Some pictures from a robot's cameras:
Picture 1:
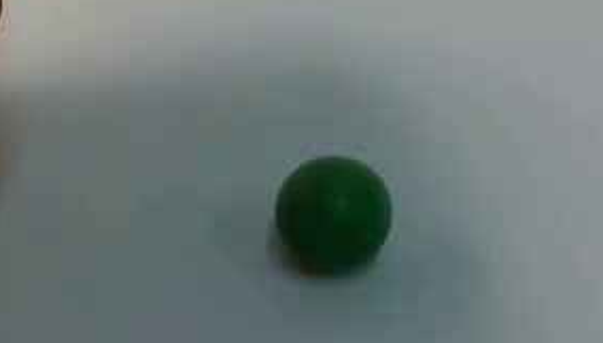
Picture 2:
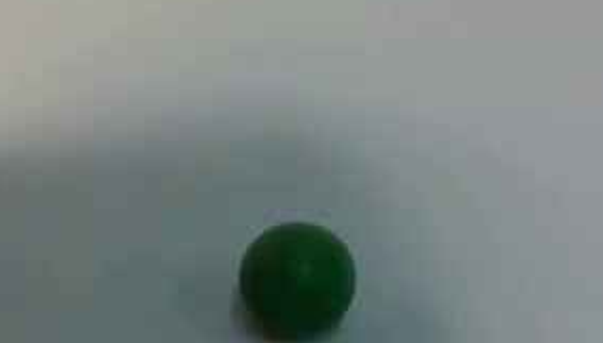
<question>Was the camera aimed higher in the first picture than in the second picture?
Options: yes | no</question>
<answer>no</answer>
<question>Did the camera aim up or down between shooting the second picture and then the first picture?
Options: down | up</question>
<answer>down</answer>
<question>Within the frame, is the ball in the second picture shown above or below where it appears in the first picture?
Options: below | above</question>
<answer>below</answer>
